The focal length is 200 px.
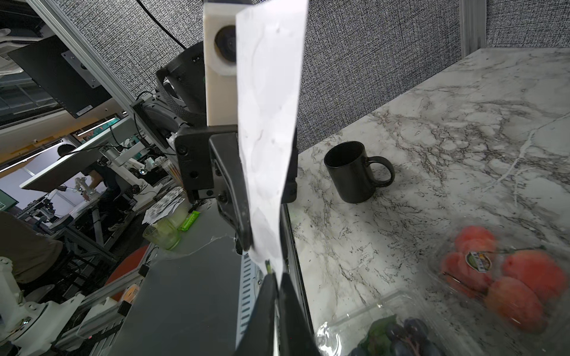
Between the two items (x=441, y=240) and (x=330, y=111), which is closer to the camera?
(x=441, y=240)

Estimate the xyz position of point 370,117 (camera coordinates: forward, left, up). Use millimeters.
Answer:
(681, -318, 177)

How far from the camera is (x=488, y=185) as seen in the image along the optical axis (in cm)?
32.5

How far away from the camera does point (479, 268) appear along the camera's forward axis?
0.227m

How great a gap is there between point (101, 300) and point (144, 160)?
739 mm

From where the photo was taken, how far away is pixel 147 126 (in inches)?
17.20

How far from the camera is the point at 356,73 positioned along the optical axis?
2.298 feet

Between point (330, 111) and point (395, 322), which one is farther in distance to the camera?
point (330, 111)

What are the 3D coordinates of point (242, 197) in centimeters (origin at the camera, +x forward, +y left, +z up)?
(11.9, 2.1, -1.4)

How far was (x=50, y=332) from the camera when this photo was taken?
2.011 ft

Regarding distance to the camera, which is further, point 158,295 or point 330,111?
point 330,111

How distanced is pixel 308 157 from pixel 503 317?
545 mm

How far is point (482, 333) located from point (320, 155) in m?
0.509

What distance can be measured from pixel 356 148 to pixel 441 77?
18.10 inches

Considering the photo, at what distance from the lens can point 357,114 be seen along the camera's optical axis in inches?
30.33

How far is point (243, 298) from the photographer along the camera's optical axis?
412 mm

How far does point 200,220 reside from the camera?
77.2 centimetres
